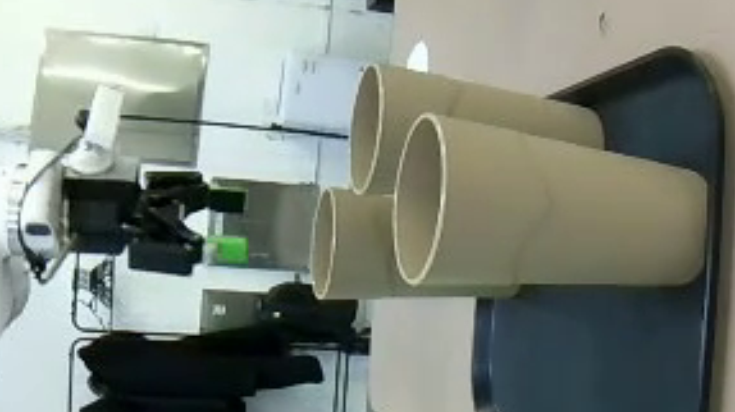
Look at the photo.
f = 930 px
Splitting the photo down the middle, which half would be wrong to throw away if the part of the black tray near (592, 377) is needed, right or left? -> Right.
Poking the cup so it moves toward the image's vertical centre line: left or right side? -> Right.
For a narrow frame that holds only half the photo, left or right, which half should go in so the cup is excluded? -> Left.
